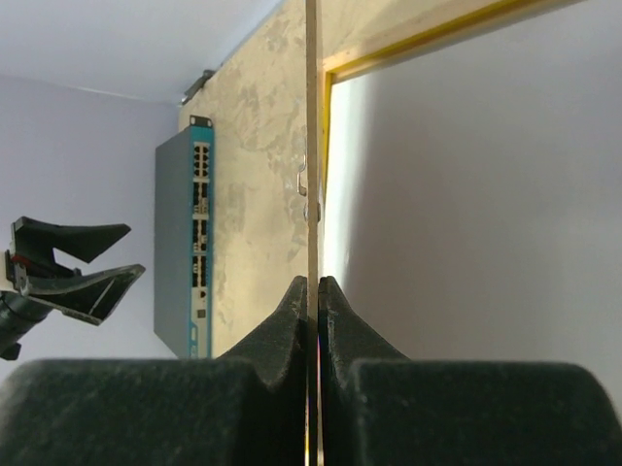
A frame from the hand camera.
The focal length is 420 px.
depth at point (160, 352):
40 inches
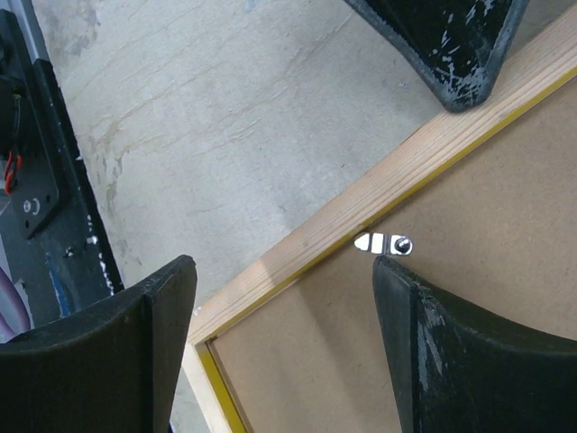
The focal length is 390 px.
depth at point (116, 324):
3 inches
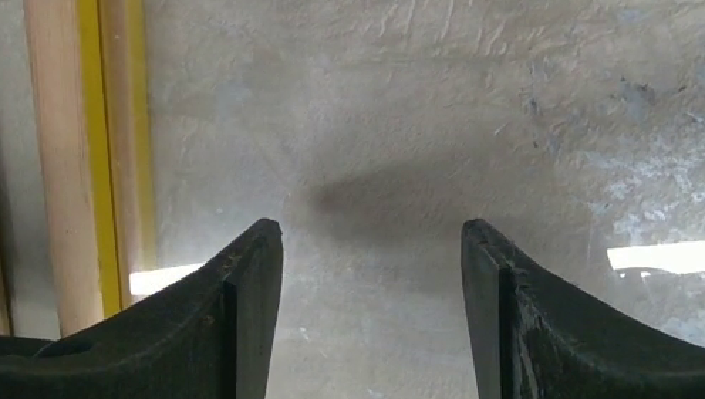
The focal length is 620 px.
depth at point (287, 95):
6 inches
